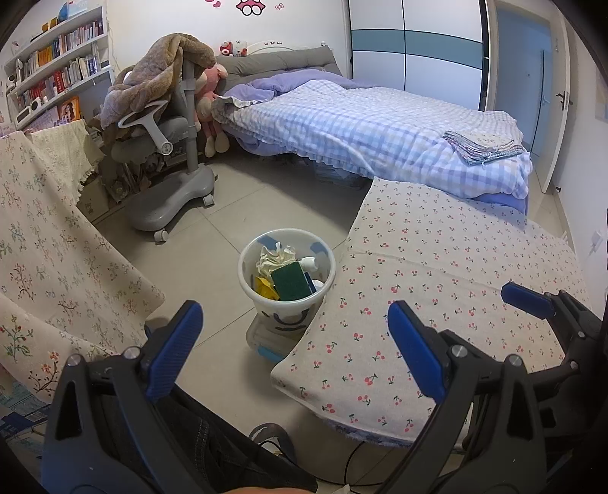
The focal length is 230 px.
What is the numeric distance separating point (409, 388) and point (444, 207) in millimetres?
450

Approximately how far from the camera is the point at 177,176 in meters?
1.264

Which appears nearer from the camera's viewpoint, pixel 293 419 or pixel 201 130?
pixel 293 419

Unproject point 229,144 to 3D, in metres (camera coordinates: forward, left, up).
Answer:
(1.534, 0.466, 0.678)

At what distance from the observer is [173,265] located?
0.876m

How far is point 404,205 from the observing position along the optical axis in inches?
20.48

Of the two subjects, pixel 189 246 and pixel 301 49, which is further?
pixel 301 49

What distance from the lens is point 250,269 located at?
466 mm

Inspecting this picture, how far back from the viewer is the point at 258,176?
53.86 inches

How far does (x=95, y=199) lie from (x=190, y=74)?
1022 mm

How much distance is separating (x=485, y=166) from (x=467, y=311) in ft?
1.330

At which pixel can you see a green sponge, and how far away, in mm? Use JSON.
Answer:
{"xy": [291, 281], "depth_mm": 432}

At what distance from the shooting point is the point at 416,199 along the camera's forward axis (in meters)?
0.536

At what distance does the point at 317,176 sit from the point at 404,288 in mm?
998

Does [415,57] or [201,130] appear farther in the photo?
[415,57]

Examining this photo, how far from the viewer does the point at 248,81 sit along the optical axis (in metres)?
1.427

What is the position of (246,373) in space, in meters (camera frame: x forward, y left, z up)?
(0.554, 0.131, -0.368)

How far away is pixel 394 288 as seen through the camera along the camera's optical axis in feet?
1.162
